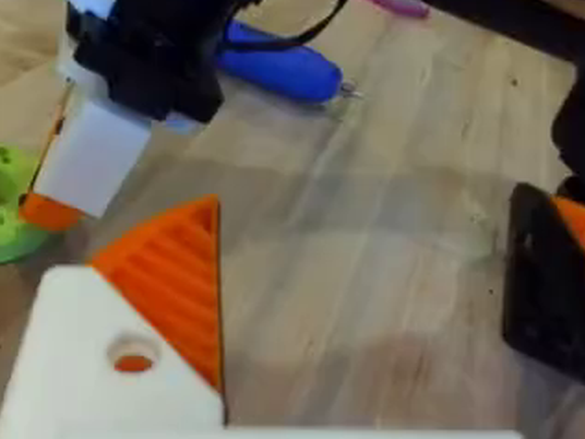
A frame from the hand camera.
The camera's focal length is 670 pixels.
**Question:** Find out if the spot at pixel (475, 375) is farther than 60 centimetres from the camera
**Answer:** No

